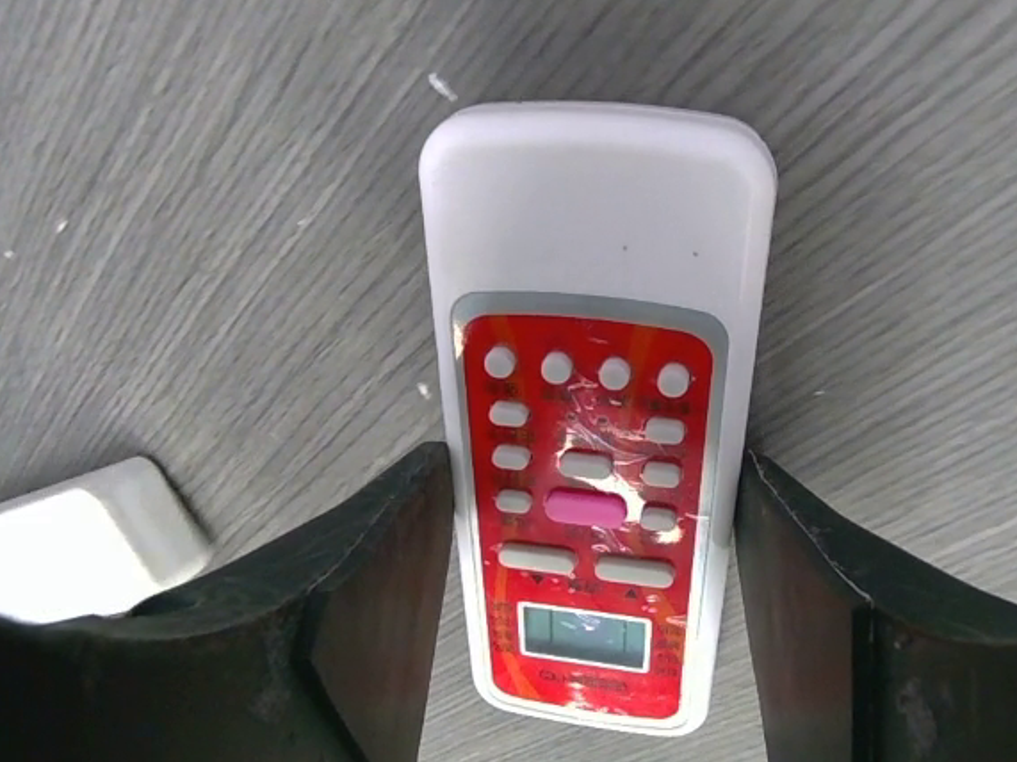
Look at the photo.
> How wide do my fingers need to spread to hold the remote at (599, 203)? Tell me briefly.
The remote at (599, 203): about 52 millimeters.
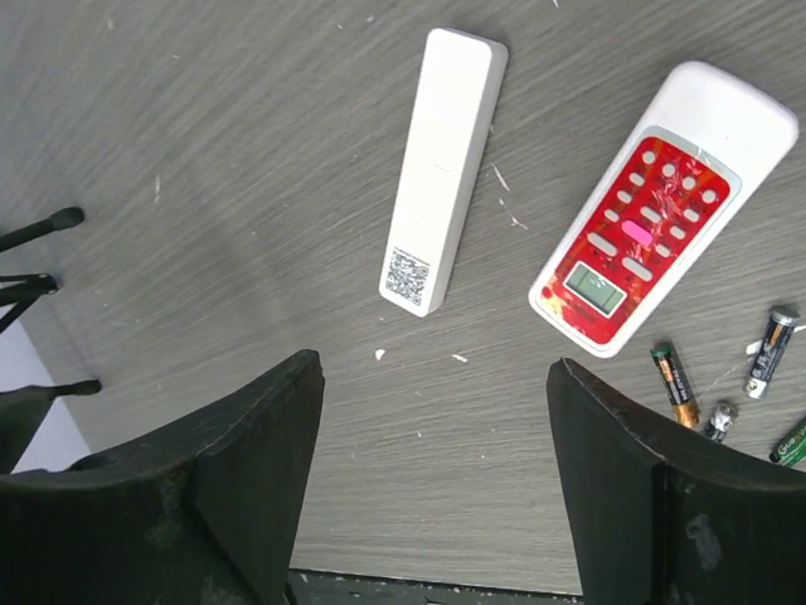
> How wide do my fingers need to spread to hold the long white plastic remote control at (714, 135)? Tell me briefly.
The long white plastic remote control at (714, 135): about 52 millimeters.
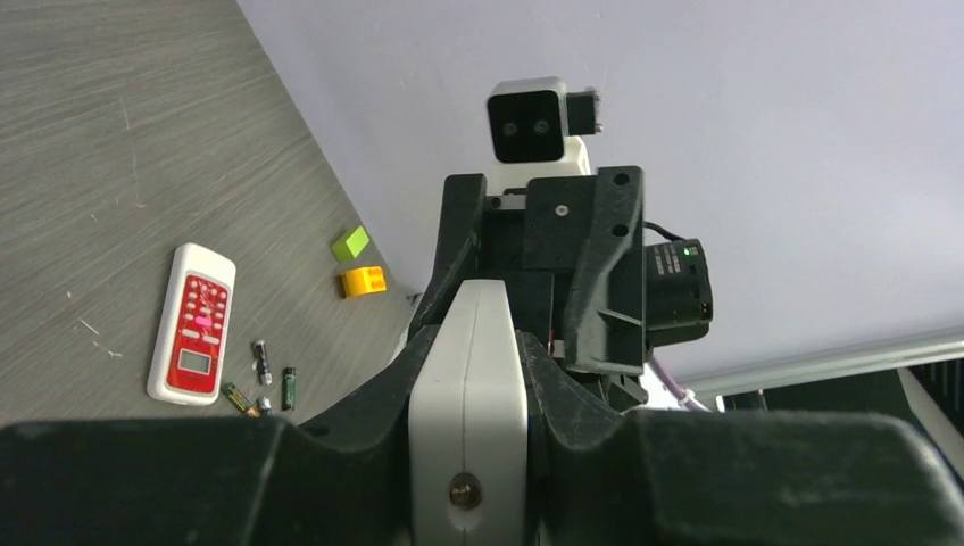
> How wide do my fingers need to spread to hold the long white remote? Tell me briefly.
The long white remote: about 51 millimeters.
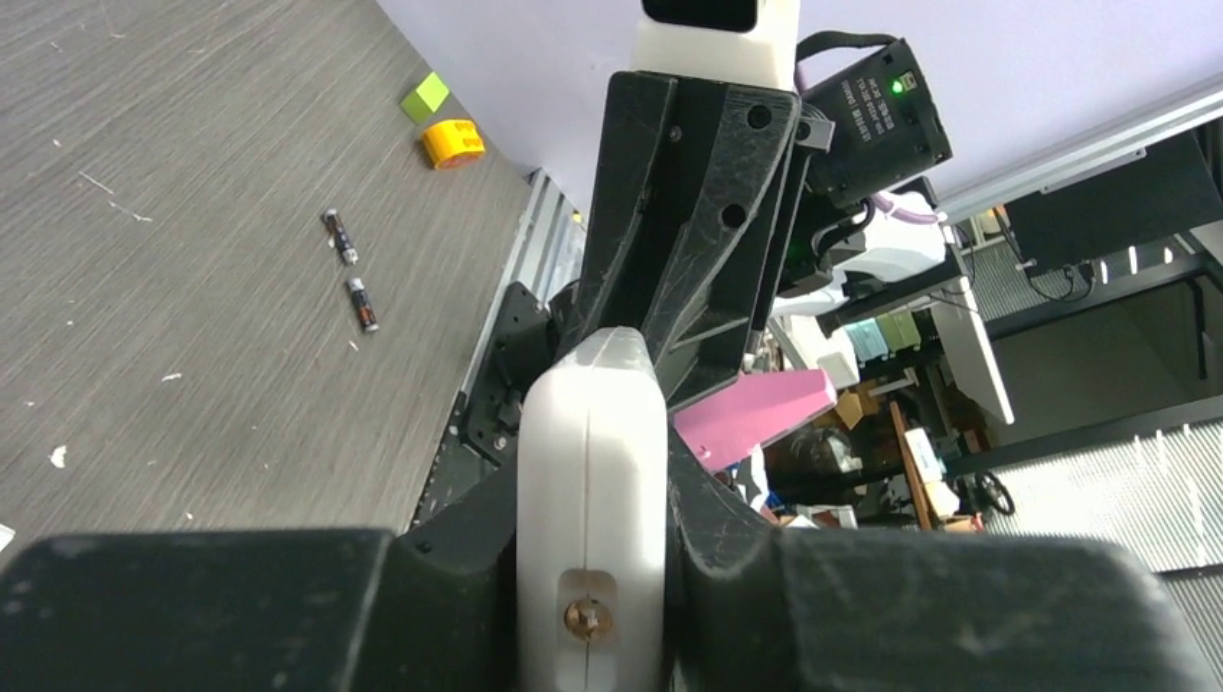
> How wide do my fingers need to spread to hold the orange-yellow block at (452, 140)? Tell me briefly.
The orange-yellow block at (452, 140): about 51 millimeters.
